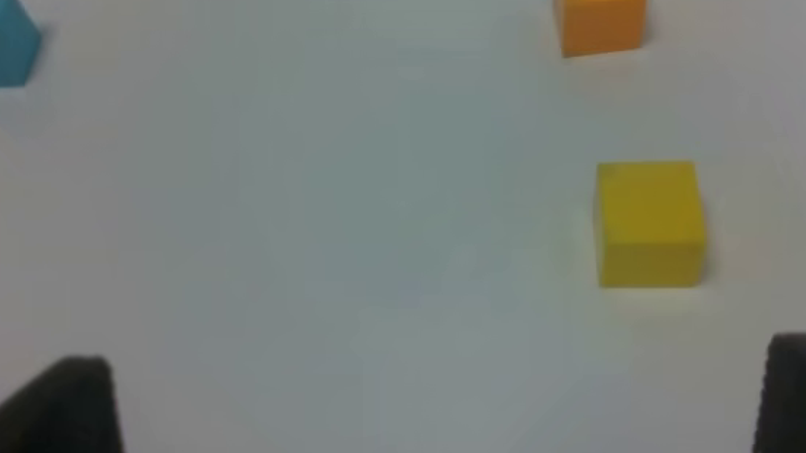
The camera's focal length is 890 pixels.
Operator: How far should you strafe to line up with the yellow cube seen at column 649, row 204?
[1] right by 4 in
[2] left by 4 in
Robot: 1
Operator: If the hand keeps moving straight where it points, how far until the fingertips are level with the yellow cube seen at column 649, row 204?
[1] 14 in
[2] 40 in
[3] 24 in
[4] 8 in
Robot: 4
